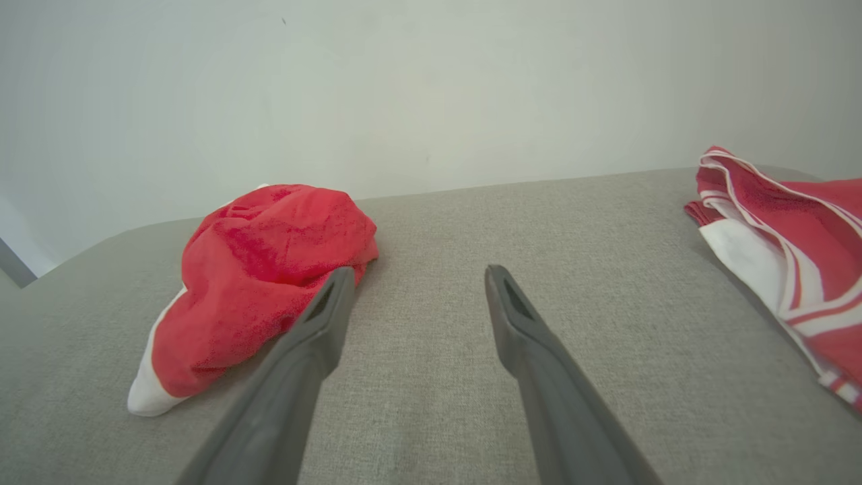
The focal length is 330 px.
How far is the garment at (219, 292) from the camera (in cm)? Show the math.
Physical size ≈ 16.2 cm
Edge pixels: (146, 343), (352, 201)
Size in the image = √((352 − 146)² + (343 − 201)²) = 250 px
Depth = focal length × physical size / size in the image = 330 × 16.2 / 250 = 21.4 cm
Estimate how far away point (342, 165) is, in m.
0.614
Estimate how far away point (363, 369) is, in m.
0.203
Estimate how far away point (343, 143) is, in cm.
59.2
